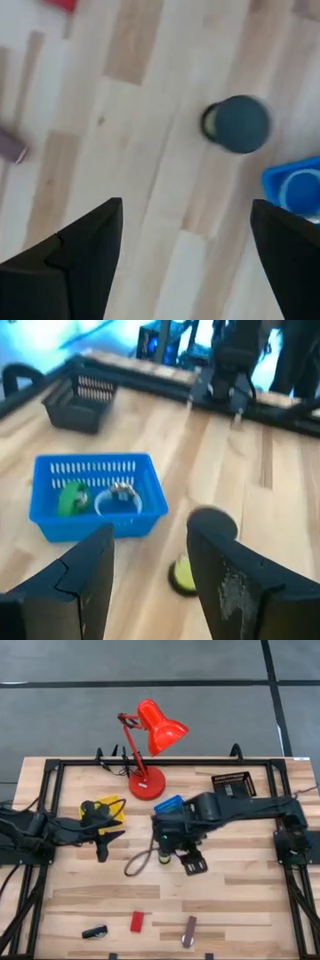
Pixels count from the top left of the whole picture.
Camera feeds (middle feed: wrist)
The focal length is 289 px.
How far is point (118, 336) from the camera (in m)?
3.582
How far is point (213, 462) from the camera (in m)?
0.500
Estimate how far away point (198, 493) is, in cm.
43.9
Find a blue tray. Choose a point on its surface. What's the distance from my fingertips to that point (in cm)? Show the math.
Where the fingertips would meet: at (154, 533), depth: about 11.0 cm
Blue tray: at (95, 496), depth: about 40.9 cm
Forward = object depth - fingertip depth = 40.9 - 11.0 = 29.9 cm
Right of the fingertips: about -5.6 cm
Down from the fingertips: about 0.0 cm
Distance = sqrt(forward^2 + right^2 + down^2) = sqrt(29.9^2 + (-5.6)^2 + 0.0^2) = 30.4 cm
